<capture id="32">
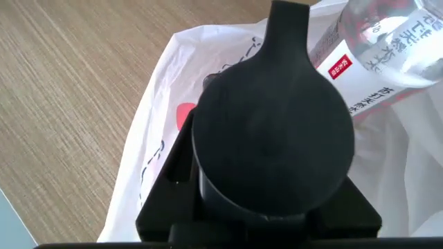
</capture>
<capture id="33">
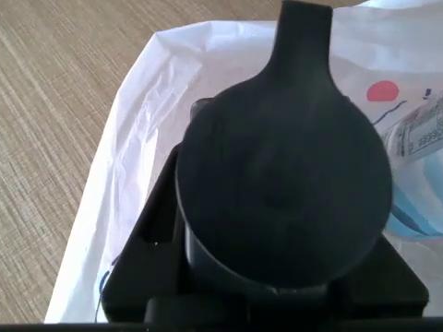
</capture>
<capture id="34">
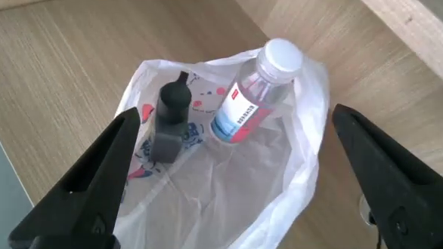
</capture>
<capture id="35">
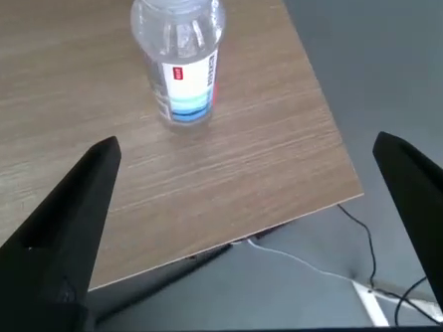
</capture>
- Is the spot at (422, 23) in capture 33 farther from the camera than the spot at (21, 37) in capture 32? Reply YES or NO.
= NO
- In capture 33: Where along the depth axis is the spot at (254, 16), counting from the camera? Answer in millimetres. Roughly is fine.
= 243
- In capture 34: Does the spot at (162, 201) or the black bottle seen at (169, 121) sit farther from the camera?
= spot at (162, 201)
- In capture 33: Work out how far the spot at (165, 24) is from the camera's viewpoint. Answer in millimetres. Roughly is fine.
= 234
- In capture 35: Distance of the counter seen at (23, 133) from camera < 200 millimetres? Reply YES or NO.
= NO
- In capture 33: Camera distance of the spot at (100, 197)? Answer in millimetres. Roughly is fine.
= 187
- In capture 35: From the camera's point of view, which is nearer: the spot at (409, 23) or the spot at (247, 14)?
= spot at (247, 14)
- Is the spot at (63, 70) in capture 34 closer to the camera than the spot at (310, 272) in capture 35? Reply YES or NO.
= YES
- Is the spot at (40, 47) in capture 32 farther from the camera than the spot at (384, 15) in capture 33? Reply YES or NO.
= YES
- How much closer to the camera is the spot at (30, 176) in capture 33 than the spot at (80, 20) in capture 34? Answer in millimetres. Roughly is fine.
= 214
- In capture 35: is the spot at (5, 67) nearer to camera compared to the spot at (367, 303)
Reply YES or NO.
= YES
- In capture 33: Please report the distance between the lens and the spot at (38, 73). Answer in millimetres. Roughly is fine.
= 213
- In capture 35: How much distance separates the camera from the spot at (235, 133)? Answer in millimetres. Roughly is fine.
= 343
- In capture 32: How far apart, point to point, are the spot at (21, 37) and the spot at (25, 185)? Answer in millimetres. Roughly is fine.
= 172
